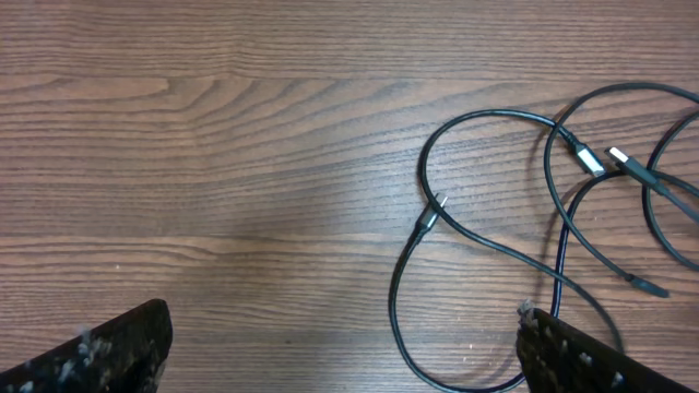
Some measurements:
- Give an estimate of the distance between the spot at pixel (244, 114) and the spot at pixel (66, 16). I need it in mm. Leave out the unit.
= 166
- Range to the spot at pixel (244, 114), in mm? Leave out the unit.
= 279
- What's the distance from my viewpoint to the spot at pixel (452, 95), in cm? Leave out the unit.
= 28.2
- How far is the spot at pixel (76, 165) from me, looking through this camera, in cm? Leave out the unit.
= 27.6
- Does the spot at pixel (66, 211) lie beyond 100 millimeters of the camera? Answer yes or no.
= Yes.
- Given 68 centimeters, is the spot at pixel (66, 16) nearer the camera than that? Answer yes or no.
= Yes.
